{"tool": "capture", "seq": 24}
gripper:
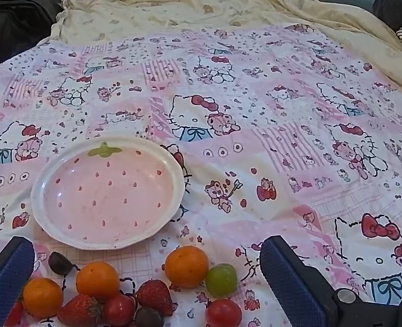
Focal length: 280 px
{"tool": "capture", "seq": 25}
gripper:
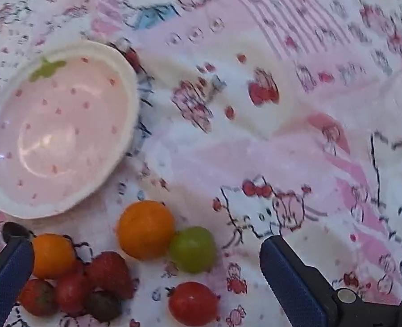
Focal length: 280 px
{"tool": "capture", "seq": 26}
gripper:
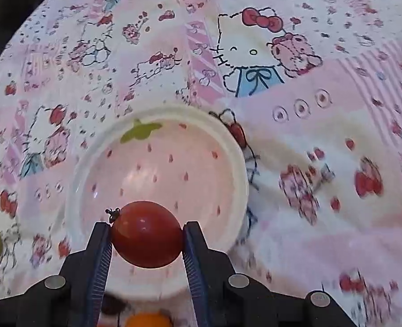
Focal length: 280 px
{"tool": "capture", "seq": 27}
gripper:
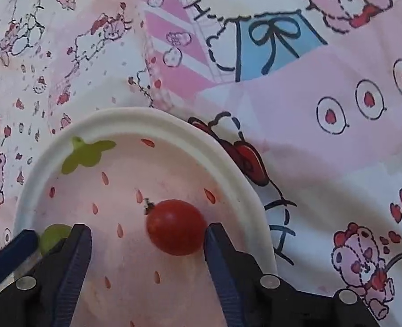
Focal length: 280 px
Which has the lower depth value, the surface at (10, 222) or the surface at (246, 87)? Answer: the surface at (246, 87)
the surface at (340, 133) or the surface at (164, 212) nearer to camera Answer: the surface at (340, 133)
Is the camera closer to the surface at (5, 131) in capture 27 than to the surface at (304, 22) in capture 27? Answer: no
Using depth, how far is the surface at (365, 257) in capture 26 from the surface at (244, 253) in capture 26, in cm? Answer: 10.2 centimeters
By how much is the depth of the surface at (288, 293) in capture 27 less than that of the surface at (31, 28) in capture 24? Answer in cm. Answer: 85.6 centimeters
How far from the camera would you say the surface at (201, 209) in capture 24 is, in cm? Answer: 33.2 centimeters
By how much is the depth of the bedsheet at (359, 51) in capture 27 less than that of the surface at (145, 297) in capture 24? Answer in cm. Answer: 12.1 centimeters
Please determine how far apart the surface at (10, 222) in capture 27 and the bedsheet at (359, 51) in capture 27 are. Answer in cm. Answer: 28.9 centimeters
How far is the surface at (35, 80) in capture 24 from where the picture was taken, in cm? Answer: 56.3 centimeters
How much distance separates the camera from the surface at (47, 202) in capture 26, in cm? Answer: 31.6 centimeters
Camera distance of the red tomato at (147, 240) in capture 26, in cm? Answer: 10.9 centimeters
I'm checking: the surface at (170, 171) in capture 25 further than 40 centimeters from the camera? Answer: no
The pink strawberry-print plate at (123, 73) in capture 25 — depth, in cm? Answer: 24.5 centimeters
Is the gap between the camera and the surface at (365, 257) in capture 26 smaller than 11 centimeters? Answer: no
